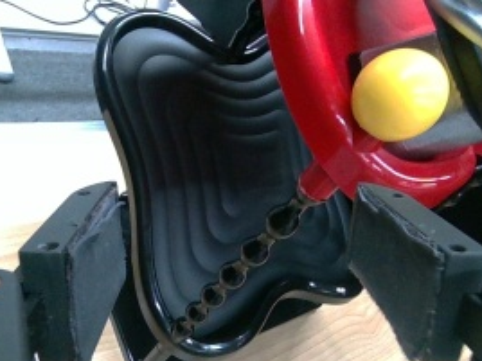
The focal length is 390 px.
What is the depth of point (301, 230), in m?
0.423
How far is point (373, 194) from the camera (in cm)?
9.8
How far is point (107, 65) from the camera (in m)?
0.312
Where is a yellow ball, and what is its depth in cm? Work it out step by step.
Location: (401, 87)
Endpoints: (381, 57), (420, 134)
Span in the image = √((420 − 381)² + (134 − 57)²) = 86 px
True span ≈ 3.0 cm
Depth = focal length × true span / span in the image = 390 × 3.0 / 86 = 13.6 cm
